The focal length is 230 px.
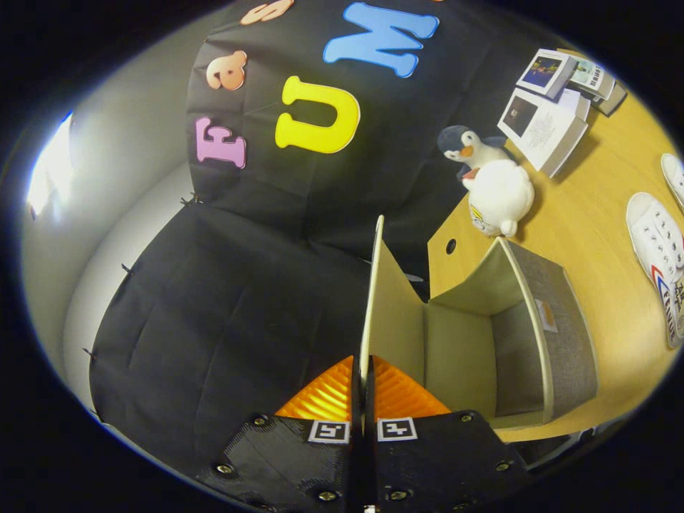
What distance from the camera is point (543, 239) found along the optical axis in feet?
1.046

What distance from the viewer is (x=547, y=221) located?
1.023 feet

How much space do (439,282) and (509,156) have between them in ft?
1.636

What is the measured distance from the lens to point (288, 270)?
38.34 inches

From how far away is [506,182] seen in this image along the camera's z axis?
35.2 centimetres

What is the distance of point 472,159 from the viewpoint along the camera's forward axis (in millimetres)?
437

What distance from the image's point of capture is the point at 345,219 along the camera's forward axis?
98.1 centimetres

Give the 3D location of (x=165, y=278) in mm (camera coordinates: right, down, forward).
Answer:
(-755, 97, 783)

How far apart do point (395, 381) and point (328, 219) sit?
0.940 metres

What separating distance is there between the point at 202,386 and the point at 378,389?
2.715 feet

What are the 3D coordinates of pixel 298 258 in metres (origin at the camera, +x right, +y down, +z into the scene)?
(-0.191, 0.008, 1.020)

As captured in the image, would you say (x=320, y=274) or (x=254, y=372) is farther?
(x=320, y=274)

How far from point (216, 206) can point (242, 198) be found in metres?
0.202

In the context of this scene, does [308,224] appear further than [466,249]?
Yes

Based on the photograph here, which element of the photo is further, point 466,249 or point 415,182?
point 415,182

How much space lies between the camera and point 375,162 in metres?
0.744

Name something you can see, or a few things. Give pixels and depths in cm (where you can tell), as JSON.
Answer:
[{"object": "box", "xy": [551, 335]}, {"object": "plush penguin", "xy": [458, 144], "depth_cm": 41.9}, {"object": "wooden table", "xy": [583, 235]}, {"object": "lid", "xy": [387, 299]}]

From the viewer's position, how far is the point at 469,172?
0.447 meters
